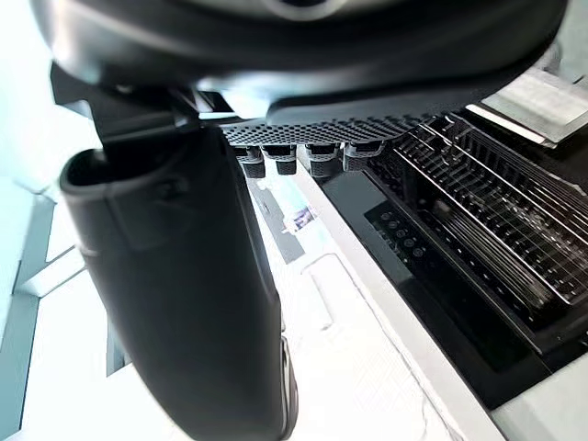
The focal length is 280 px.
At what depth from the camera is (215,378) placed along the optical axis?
62 mm

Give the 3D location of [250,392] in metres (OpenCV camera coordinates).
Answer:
(-0.012, 0.040, 0.067)

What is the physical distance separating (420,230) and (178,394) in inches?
21.30

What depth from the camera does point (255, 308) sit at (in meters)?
0.07

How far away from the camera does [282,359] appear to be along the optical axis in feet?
0.25

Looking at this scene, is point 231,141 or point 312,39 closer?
point 312,39

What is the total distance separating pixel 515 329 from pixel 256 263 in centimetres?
48.7

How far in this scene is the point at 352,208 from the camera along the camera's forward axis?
61.3 centimetres

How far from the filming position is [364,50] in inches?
1.76

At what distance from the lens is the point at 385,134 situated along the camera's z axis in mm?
87

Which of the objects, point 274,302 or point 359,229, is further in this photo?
point 359,229

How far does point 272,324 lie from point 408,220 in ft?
1.76

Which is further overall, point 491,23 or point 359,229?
point 359,229

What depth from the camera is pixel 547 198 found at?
0.49 m

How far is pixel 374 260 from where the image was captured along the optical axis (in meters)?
0.49

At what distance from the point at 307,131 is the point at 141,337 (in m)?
0.07

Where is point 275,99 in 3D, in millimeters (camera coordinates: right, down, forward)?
(-5, -25, 54)

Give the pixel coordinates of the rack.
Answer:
[496, 221]
